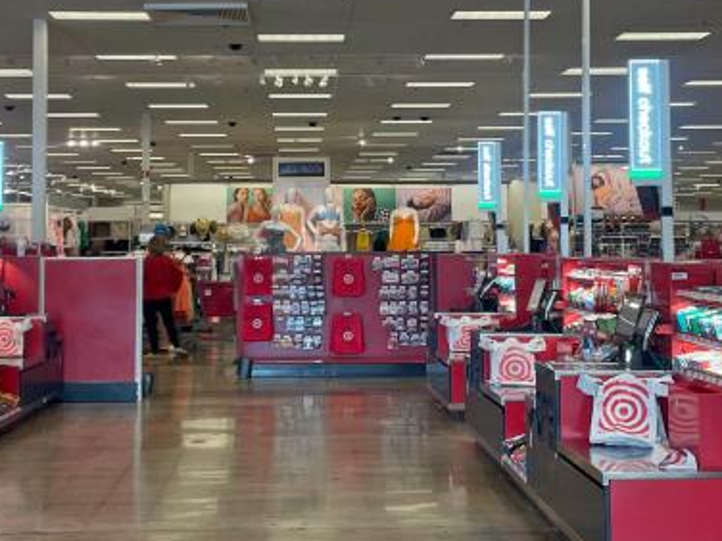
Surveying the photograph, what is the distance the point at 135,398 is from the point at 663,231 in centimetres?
625

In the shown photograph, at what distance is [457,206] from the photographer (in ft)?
77.1

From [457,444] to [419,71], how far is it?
323 inches

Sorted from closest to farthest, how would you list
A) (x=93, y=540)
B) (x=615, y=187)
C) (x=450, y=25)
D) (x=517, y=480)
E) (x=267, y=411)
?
(x=93, y=540), (x=517, y=480), (x=267, y=411), (x=450, y=25), (x=615, y=187)

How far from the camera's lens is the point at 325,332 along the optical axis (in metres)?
12.9

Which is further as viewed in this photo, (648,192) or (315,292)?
(315,292)

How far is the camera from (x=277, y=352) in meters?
12.9

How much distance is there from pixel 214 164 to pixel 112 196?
12.4 meters

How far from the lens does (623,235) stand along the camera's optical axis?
15.0 metres

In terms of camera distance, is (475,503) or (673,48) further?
(673,48)

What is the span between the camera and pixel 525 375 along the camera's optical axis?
7885 mm

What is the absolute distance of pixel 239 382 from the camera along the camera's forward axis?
12469 mm

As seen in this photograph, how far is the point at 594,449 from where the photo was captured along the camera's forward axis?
5398 mm

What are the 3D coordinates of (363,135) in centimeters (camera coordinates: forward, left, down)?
(2301, -5, -298)

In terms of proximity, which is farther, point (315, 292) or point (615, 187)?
point (615, 187)

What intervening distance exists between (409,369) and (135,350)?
366 cm

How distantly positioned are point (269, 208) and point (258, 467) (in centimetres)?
924

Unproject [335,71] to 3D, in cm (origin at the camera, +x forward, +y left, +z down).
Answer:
(1535, 39, -293)

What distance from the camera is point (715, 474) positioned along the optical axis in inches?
184

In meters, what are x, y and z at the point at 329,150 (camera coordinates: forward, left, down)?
(26.13, 0.80, -3.01)

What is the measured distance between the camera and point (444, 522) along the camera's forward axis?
6.04m

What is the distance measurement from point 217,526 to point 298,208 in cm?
847

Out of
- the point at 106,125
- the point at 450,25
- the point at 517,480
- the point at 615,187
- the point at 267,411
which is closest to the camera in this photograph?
the point at 517,480
